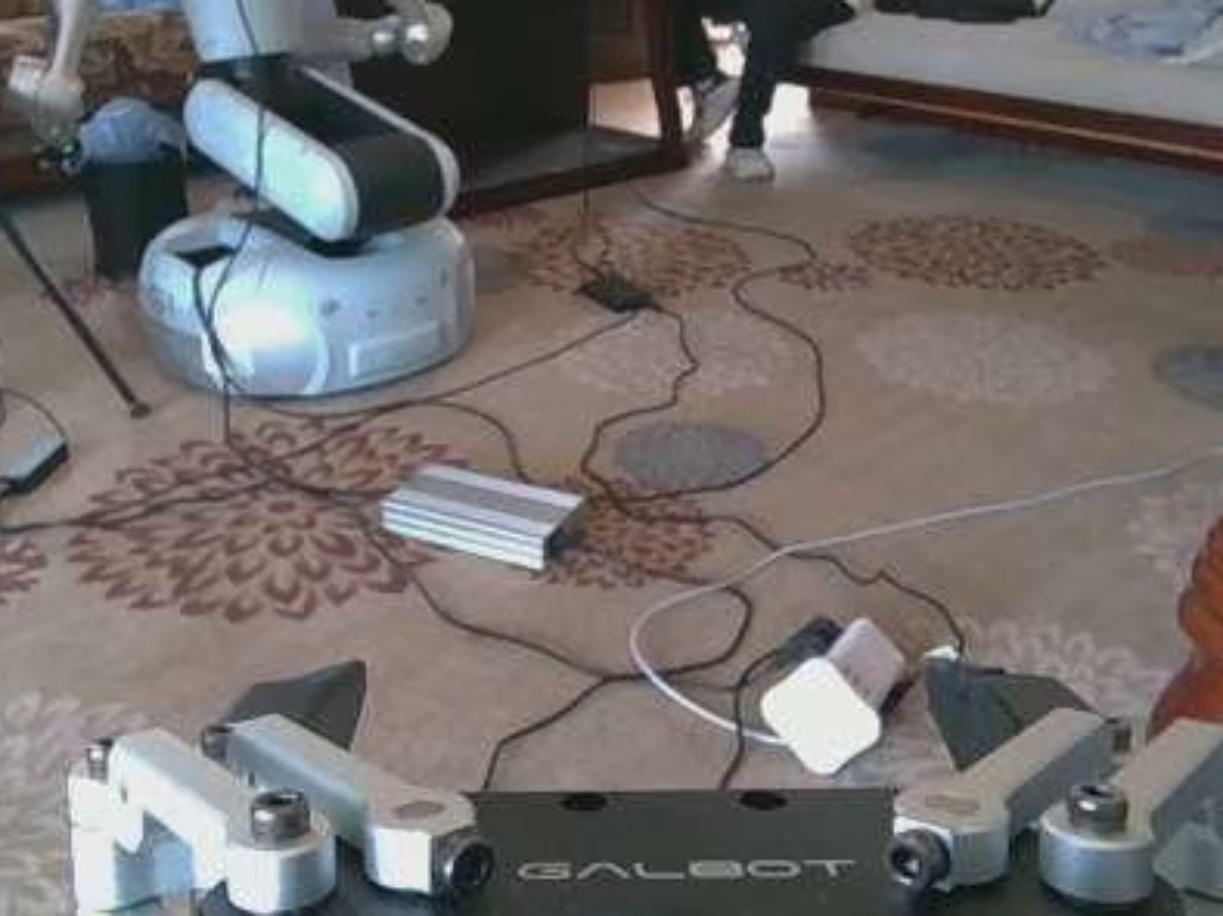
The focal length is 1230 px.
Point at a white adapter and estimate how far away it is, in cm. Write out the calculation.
Location: (830, 700)
Opposite edges: (811, 658), (877, 740)
Span in the image = sqrt((877 - 811)**2 + (740 - 658)**2) = 105 px
Actual span ~ 10.2 cm
Distance from the camera = focal length * actual span / span in the image = 1230 * 10.2 / 105 = 119.5 cm
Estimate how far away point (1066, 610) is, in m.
1.515
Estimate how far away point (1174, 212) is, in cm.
315.1
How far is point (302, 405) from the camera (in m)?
2.064
